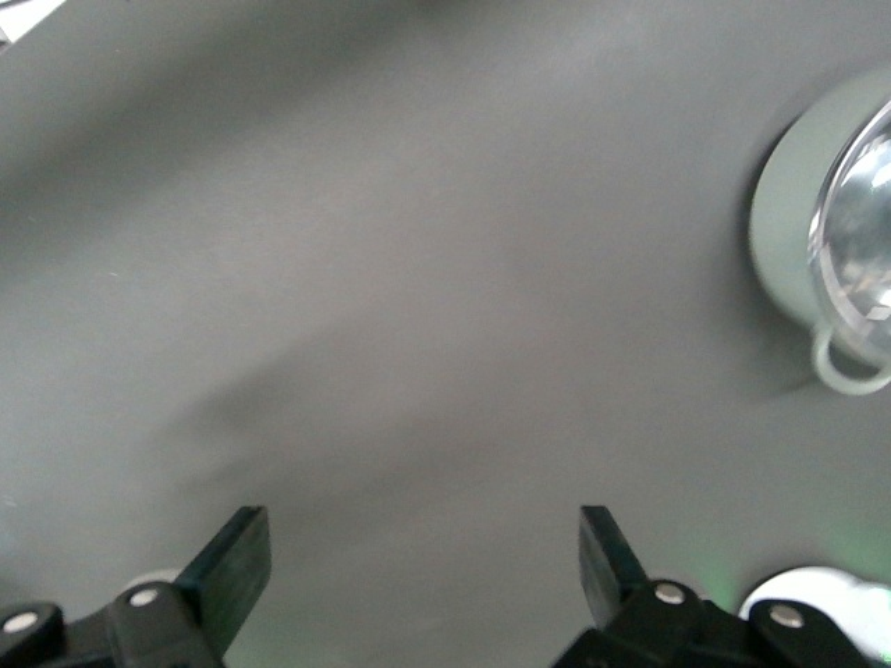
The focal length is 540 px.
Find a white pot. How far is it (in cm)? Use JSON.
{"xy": [822, 208], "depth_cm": 40.0}
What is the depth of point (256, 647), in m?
0.78
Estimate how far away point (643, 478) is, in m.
0.63
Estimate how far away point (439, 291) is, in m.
0.59
